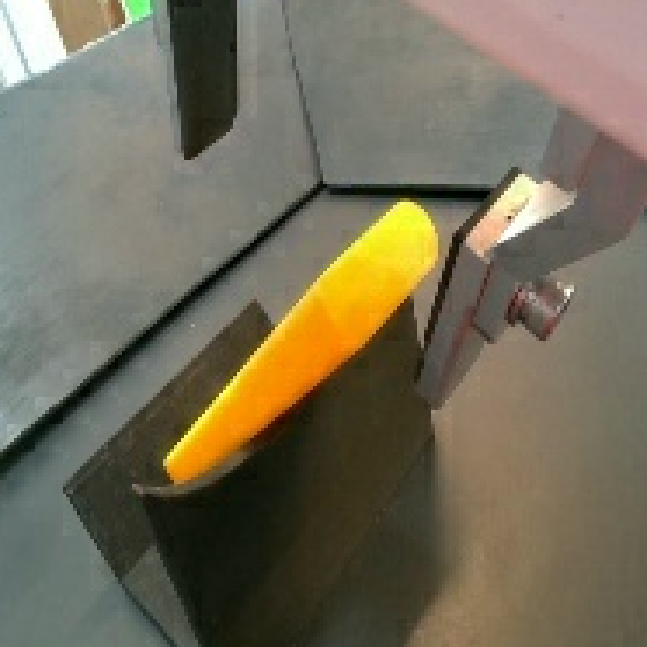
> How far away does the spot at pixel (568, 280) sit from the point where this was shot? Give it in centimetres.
29.2 centimetres
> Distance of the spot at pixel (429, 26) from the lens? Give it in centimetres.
43.7 centimetres
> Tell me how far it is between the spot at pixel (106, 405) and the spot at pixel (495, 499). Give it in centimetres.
24.4 centimetres
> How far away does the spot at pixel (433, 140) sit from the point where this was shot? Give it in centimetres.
41.4 centimetres
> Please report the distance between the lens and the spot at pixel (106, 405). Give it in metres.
0.341 metres
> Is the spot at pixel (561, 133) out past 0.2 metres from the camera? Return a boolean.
false
